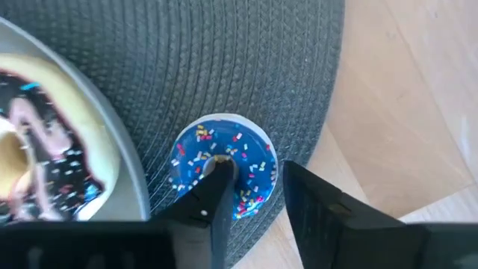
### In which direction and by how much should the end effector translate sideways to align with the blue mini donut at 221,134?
left by 0.7 in

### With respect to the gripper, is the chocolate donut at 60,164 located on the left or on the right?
left

